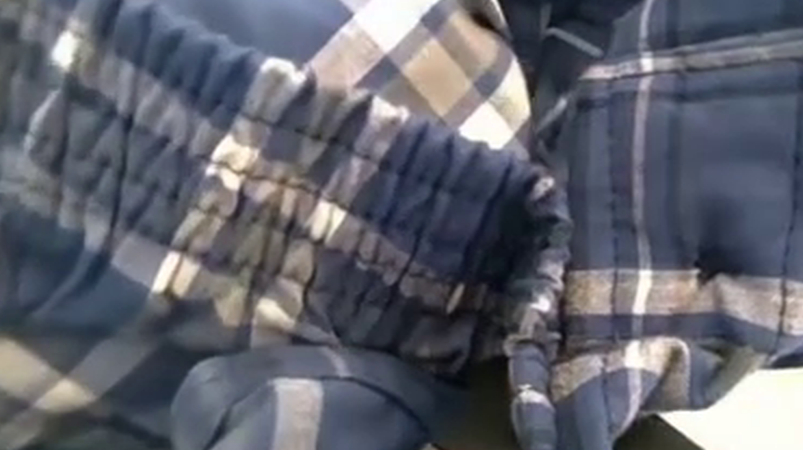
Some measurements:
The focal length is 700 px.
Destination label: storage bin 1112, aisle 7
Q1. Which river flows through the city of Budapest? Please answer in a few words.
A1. The Danube

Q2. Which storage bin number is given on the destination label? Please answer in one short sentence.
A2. The label gives storage bin number 1112.

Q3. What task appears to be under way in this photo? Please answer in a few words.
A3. Handling plaid fabric, possibly clothing

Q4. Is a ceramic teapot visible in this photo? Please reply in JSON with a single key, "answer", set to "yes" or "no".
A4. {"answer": "no"}

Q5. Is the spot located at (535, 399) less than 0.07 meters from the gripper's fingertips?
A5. Yep.

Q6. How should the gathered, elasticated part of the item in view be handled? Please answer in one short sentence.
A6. It should be gripped gently and not overstretched, so that the elastic and stitching are not damaged.

